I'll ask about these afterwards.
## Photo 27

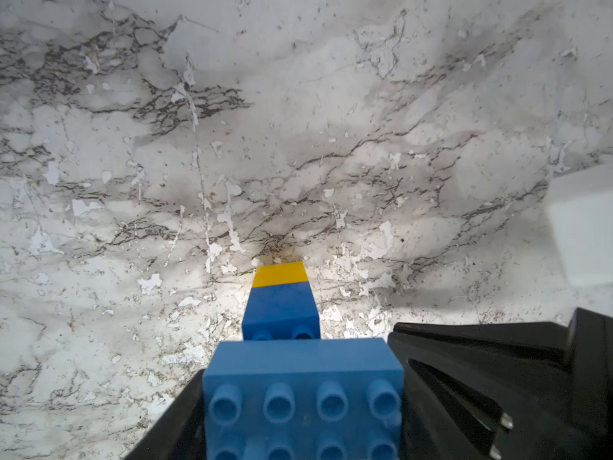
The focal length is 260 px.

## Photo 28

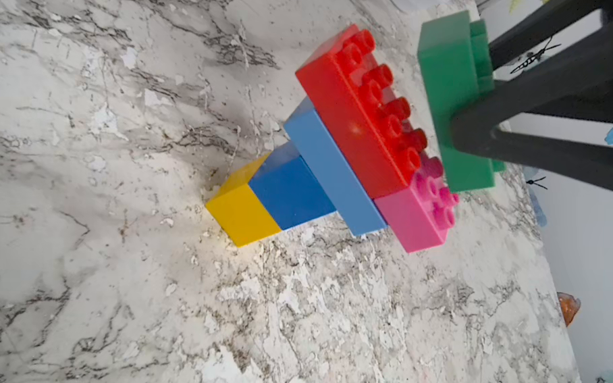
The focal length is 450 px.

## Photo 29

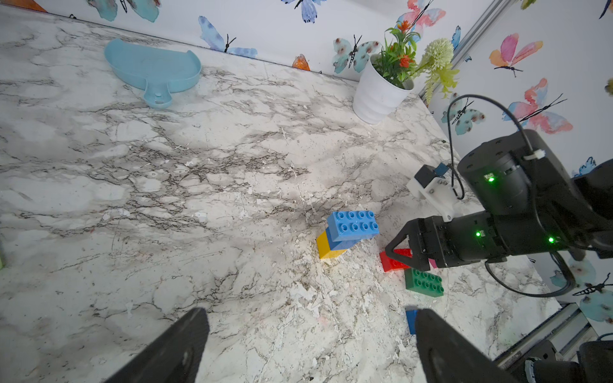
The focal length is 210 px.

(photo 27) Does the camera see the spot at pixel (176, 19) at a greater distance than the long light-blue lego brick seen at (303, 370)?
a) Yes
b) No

a)

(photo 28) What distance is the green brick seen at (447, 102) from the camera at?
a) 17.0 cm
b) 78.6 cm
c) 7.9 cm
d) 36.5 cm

a)

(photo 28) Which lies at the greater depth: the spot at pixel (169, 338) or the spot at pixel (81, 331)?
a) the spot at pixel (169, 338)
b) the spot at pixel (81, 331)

a)

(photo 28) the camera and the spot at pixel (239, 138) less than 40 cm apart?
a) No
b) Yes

b)

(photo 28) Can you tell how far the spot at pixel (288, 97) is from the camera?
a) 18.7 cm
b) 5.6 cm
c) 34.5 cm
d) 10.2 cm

c)

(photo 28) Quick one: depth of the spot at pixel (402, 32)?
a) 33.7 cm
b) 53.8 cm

b)

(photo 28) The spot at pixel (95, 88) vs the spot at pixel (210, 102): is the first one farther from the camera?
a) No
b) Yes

a)

